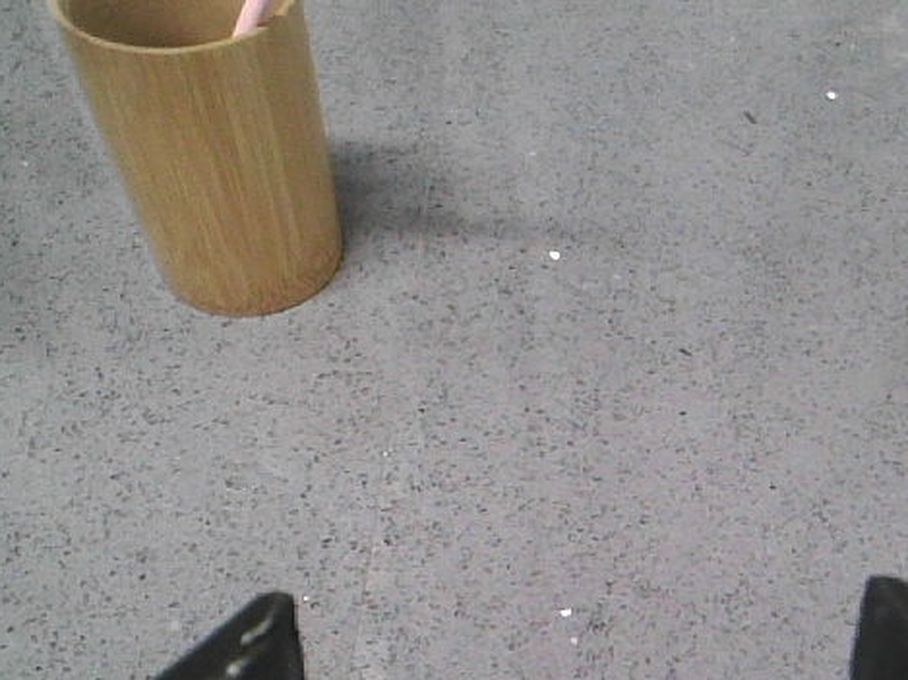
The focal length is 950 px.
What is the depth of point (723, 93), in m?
0.538
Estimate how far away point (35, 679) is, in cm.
31.4
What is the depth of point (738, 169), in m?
0.500
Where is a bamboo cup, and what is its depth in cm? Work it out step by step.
Pixel: (206, 113)
Opposite edges: (108, 145), (318, 108)
Span in the image = √((318 - 108)² + (145 - 108)²) = 213 px
True span ≈ 7.4 cm
Distance from the camera = focal length × true span / span in the image = 950 × 7.4 / 213 = 33.0 cm
